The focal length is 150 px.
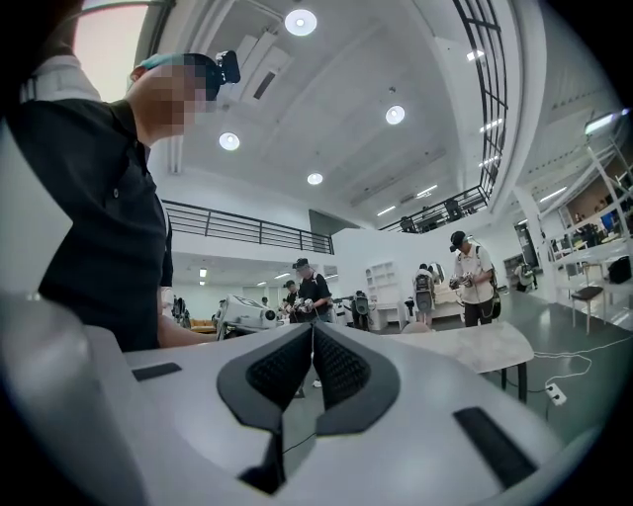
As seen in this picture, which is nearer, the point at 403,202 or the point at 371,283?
the point at 371,283

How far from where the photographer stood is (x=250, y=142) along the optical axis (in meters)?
3.82

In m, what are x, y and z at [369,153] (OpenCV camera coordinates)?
(1.909, -3.584, 4.757)

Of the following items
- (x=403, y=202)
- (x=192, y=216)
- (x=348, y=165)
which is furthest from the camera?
(x=403, y=202)

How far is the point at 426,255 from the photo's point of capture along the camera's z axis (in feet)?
11.92

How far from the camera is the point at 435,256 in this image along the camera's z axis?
3.52 meters

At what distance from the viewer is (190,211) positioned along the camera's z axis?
3.18 m

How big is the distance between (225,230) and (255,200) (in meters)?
1.60

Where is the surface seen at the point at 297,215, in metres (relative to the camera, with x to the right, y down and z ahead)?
(-0.778, -1.375, 5.686)

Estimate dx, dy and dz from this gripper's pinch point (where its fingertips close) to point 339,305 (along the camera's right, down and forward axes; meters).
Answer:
(0.677, 1.577, 4.180)

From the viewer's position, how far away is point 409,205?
7.43 m

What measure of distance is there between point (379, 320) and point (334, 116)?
19.719 ft

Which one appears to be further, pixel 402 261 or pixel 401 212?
pixel 401 212

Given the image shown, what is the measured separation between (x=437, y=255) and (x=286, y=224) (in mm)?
4860

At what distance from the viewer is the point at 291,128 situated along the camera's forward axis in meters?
3.70

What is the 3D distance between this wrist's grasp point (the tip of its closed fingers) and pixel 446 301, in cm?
429.4

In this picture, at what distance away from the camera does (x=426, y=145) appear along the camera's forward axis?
163.03 inches

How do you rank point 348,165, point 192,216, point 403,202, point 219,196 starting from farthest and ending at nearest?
point 403,202, point 348,165, point 219,196, point 192,216

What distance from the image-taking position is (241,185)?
14.793 ft

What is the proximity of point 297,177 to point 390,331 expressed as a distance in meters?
6.08

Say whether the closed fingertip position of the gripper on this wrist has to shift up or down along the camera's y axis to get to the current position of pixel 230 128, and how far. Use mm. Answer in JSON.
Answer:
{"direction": "up", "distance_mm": 3591}

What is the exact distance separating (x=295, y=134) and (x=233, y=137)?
1.93 meters

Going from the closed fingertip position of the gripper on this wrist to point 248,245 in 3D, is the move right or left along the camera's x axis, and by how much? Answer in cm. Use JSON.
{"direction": "left", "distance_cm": 188.6}

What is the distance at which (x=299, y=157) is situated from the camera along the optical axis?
4700 millimetres

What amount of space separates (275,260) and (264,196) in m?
2.40

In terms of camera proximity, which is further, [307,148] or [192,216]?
[307,148]

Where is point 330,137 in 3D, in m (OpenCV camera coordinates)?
(0.436, -3.650, 4.126)
